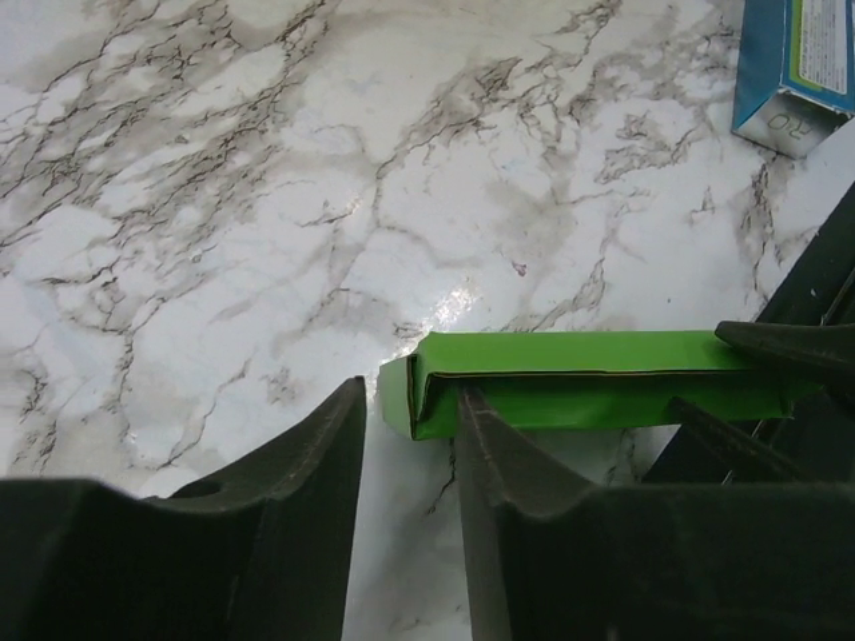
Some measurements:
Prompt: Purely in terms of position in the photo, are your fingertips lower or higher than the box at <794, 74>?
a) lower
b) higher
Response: a

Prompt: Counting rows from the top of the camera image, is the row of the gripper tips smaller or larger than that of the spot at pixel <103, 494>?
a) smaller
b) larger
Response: a

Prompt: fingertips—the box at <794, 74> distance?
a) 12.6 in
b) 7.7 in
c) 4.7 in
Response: a

